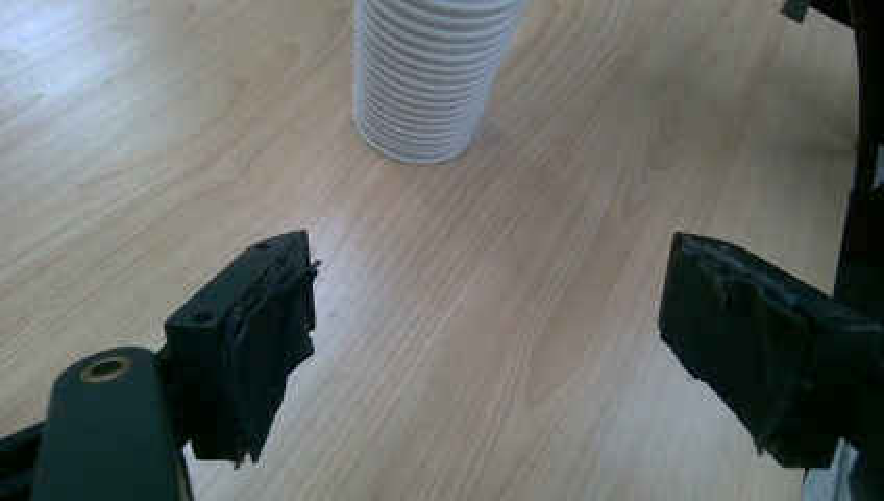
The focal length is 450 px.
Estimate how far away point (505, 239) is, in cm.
23.9
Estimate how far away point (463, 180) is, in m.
0.25
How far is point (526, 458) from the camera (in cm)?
19.0
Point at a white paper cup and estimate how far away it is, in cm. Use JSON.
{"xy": [430, 42], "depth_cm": 18.2}
